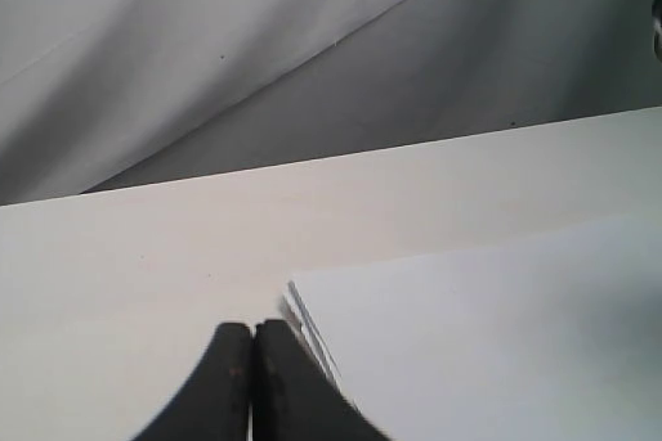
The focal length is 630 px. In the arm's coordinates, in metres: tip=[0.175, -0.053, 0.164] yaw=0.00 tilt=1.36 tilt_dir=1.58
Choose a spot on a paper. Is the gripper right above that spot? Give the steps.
Paper: pixel (482, 355)
Going straight down, the gripper lands: below the picture
Offset right in the picture ≈ 0.140 m
Offset up in the picture ≈ 0.220 m
Picture right, in the arm's axes = (cos(yaw), sin(yaw)) = (cos(0.00), sin(0.00)) = (1.000, 0.000)
Picture up, in the arm's axes = (-sin(yaw), cos(yaw)) = (0.000, 1.000)
Move = offset right × picture right + offset up × picture up = 0.140 × (1.000, 0.000) + 0.220 × (0.000, 1.000) = (0.140, 0.220) m
Goal = tip + move = (0.175, -0.053) + (0.140, 0.220) = (0.315, 0.167) m
Length of the move = √(0.140² + 0.220²) = 0.261 m
Lined up (within 0.02 m)? 0.261 ≥ 0.02, so no
